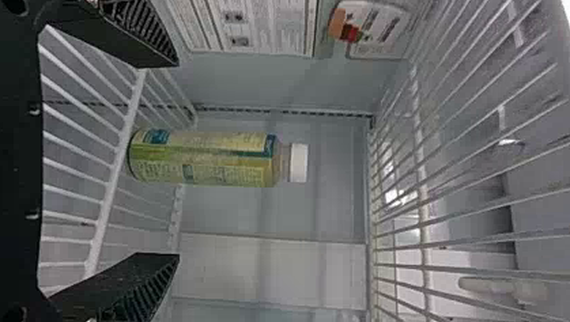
From this vantage point, how far off is the bottle at (x=215, y=159)?
1. 46 cm 2. 28 cm
2.
Is the spot at pixel (x=23, y=122) nearer the camera than the spot at pixel (x=410, y=265), or is it the reverse?
1. the spot at pixel (x=410, y=265) 2. the spot at pixel (x=23, y=122)
2.
Give me the direct distance from the bottle at (x=215, y=159) to the spot at pixel (x=520, y=292).
1. 38 cm 2. 63 cm 3. 170 cm 4. 103 cm
1.
Is it more than 20 cm from the camera to the spot at pixel (x=308, y=102)?
1. Yes 2. No
1.
